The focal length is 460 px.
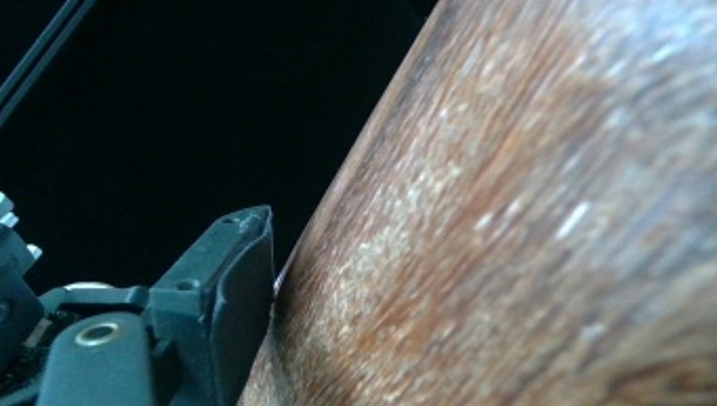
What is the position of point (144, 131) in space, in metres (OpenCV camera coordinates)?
(-0.502, -0.168, 1.094)

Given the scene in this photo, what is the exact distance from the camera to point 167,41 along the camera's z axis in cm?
107.2

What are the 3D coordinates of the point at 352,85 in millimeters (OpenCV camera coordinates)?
(-17, -357, 1393)

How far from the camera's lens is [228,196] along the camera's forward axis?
1.248 metres

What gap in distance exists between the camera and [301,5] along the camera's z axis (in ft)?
4.109

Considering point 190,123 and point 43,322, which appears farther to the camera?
point 190,123

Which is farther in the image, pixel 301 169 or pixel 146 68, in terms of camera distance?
pixel 301 169

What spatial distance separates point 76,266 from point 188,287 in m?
1.201

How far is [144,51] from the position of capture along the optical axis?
105.0cm

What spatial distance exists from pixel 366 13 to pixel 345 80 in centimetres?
21.4

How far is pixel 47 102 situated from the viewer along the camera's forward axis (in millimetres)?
970

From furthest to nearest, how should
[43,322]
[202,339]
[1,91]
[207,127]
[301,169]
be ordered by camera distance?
[301,169] → [207,127] → [1,91] → [43,322] → [202,339]

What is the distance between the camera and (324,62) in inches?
52.17

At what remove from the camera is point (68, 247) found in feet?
3.530

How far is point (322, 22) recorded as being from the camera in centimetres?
129.9

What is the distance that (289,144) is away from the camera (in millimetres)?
1309

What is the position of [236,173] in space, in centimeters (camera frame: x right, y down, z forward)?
(-32.6, -7.9, 124.5)

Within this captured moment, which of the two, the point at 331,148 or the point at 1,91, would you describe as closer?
the point at 1,91

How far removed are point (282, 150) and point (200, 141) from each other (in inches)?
8.88

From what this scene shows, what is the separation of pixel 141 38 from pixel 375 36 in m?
0.671

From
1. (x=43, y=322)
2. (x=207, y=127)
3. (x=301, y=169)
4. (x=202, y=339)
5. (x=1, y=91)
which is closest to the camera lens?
(x=202, y=339)

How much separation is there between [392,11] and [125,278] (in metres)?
1.080

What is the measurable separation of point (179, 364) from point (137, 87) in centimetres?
112.3
